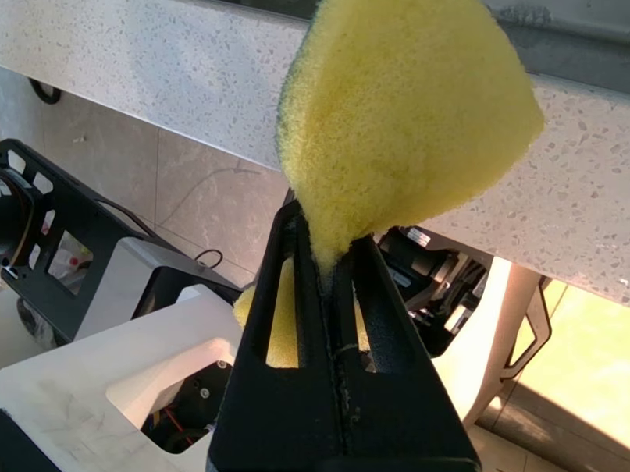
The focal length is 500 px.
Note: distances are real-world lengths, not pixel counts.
The distance from the point at column 219, row 260 to the point at column 606, row 223 is 1.439 m.
Between the point at column 83, row 150 and the point at column 606, row 223, the one more in the foreground is the point at column 606, row 223.
The distance from the point at column 126, row 338 to the point at column 83, row 150 is 1.685 m.
Given the point at column 484, row 338 and the point at column 159, row 249, the farther one from the lens is the point at column 484, row 338.
The range from the camera to the point at column 112, row 406 is 0.277 m.
The picture puts the point at column 219, row 260 at a depth of 1.633 m.
